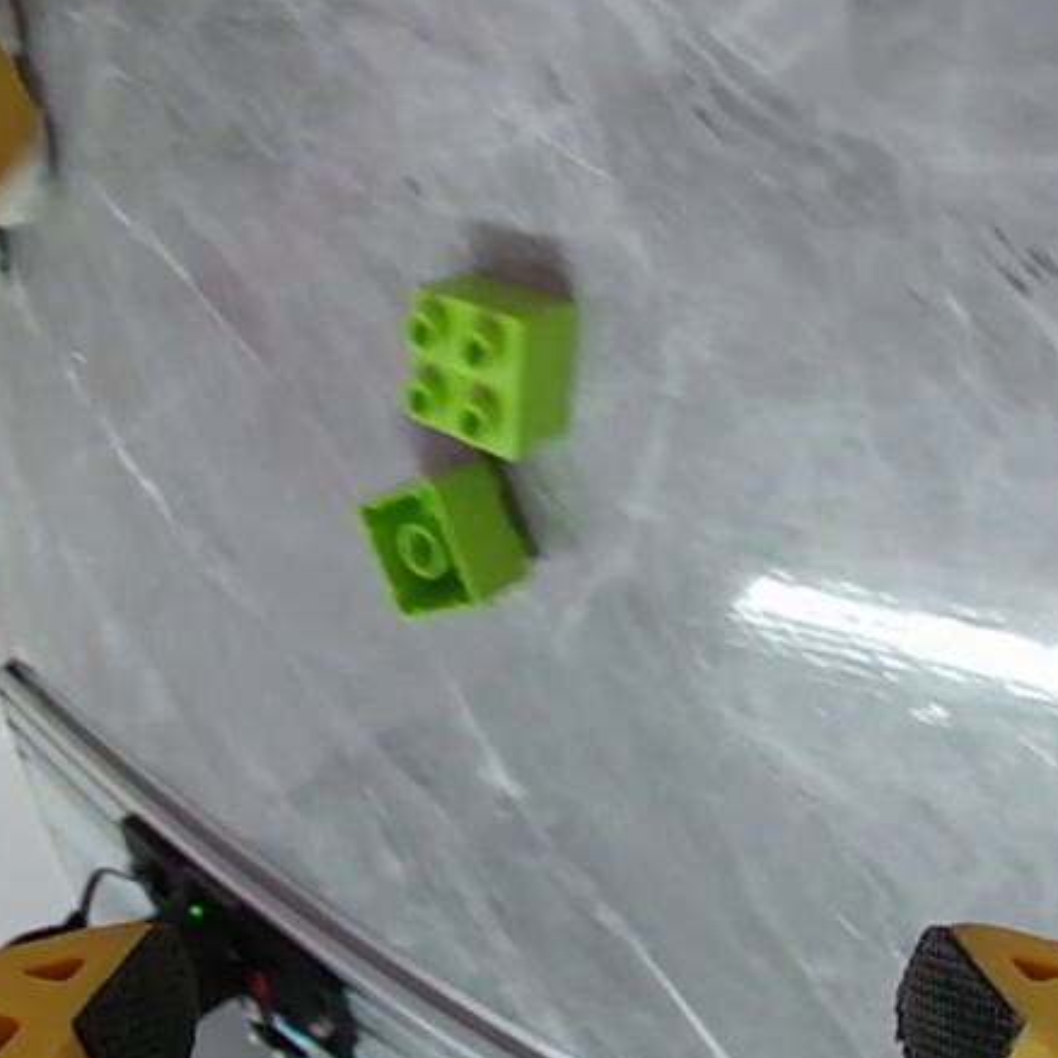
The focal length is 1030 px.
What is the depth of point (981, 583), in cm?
17.7
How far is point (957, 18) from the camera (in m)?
0.146
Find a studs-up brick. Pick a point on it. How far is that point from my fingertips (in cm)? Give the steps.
Where the fingertips would meet: at (564, 987), depth ≈ 9.0 cm
Studs-up brick: at (496, 346), depth ≈ 21.1 cm
Forward = object depth − fingertip depth = 21.1 − 9.0 = 12.1 cm
Right of the fingertips ≈ -1.2 cm
Down from the fingertips ≈ -7.6 cm
Total distance = √(forward² + right² + down²) = √(12.1² + (-1.2)² + (-7.6)²) = 14.3 cm
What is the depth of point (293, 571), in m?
0.327
